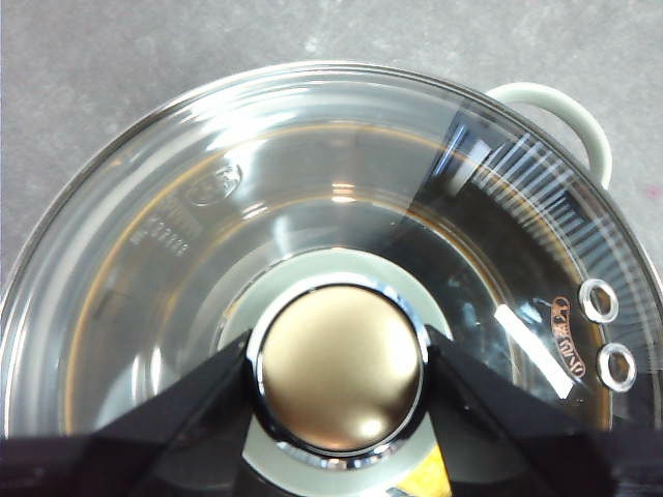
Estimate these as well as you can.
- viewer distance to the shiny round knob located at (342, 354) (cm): 9.6
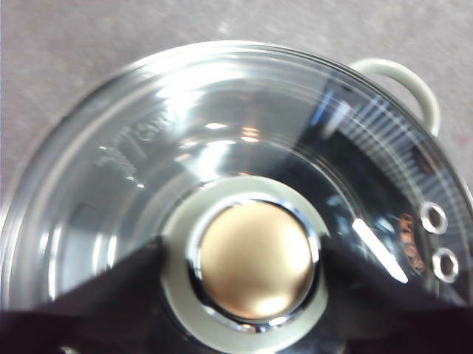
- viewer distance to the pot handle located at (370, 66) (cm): 21.8
